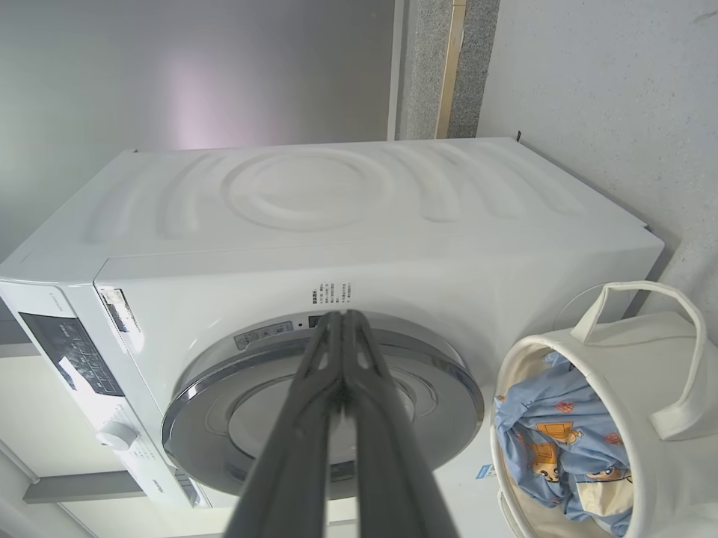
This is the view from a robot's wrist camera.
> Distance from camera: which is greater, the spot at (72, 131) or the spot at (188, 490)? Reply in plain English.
Of the spot at (72, 131) and the spot at (188, 490), the one sitting further away is the spot at (72, 131).
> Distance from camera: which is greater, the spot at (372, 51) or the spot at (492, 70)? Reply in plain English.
Of the spot at (372, 51) and the spot at (492, 70), the one sitting further away is the spot at (372, 51).
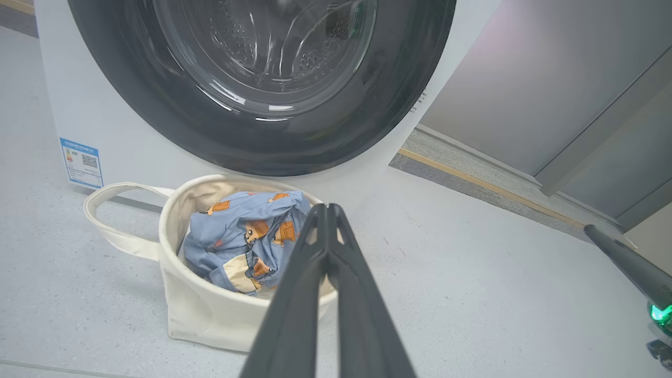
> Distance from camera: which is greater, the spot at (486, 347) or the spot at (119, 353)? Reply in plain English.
Of the spot at (486, 347) and the spot at (119, 353), the one sitting further away is the spot at (486, 347).
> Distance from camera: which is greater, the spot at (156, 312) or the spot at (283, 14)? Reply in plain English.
Of the spot at (156, 312) and the spot at (283, 14), the one sitting further away is the spot at (156, 312).
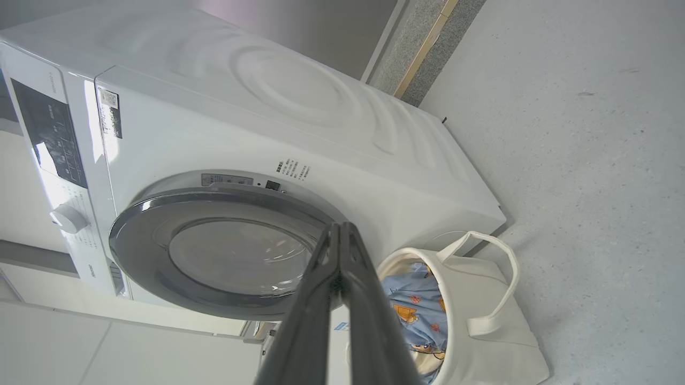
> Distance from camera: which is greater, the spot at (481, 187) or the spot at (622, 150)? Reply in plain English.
Of the spot at (481, 187) and the spot at (622, 150), the one sitting further away is the spot at (481, 187).
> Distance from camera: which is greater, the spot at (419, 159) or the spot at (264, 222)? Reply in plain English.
Of the spot at (419, 159) and the spot at (264, 222), the one sitting further away is the spot at (419, 159).
